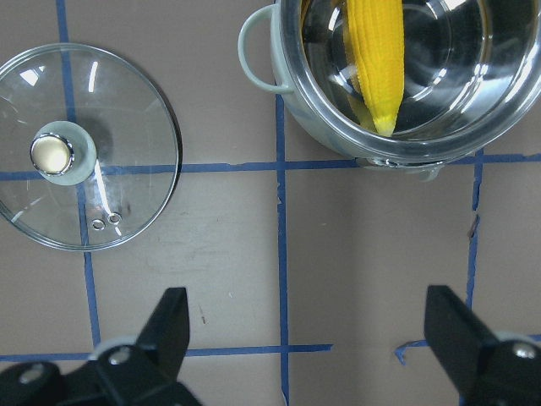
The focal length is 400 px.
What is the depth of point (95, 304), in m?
0.497
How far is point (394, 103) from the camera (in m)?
0.378
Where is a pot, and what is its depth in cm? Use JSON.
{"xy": [472, 63], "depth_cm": 39.1}
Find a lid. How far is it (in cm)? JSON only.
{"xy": [90, 135], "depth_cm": 46.1}
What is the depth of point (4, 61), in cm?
44.6
